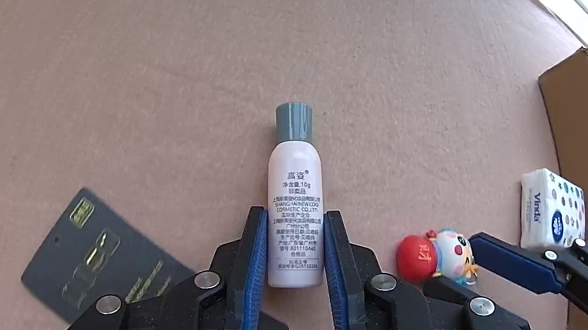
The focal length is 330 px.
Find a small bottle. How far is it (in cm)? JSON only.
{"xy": [294, 181], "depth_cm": 11.9}
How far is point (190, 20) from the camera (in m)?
0.149
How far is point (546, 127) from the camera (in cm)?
23.8
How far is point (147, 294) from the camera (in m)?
0.103
